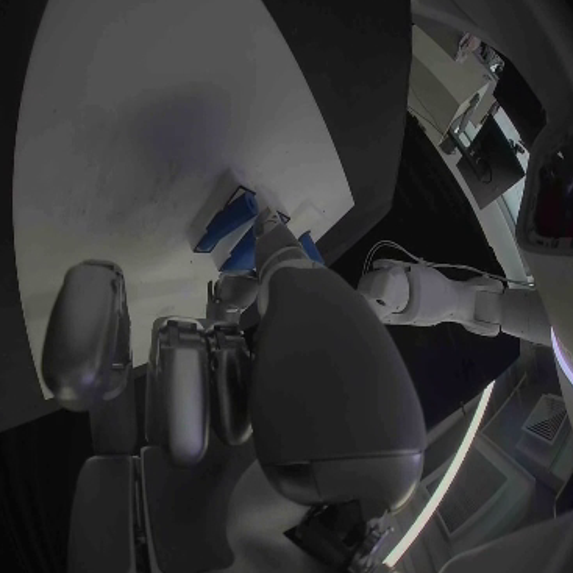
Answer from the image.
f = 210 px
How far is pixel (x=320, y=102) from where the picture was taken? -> It's roughly 0.131 m from the lens.
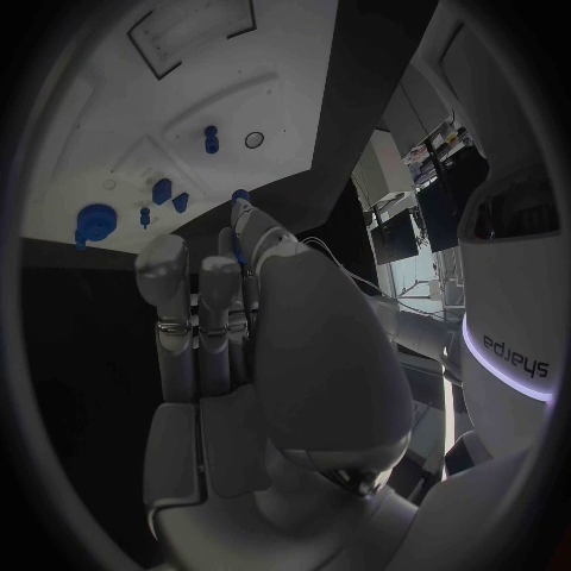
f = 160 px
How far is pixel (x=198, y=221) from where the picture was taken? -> It's roughly 0.277 m from the lens.
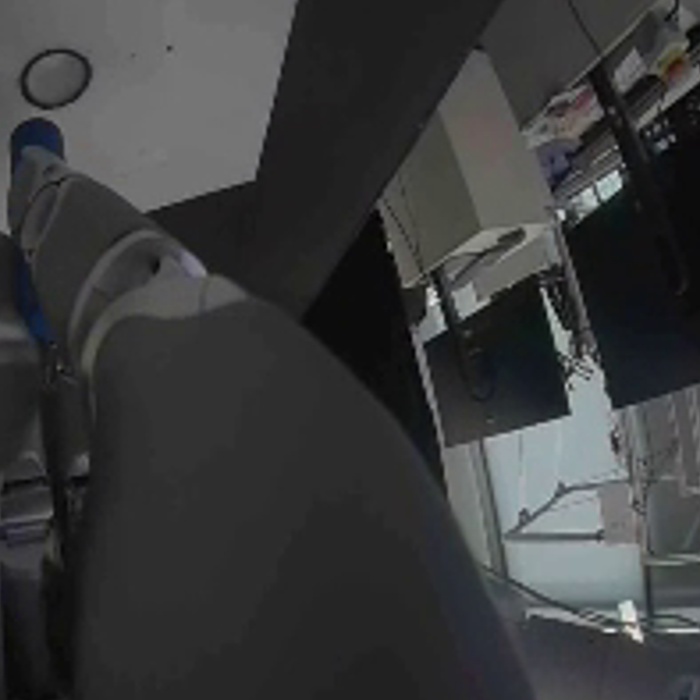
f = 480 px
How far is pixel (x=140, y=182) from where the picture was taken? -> It's roughly 0.194 m from the lens.
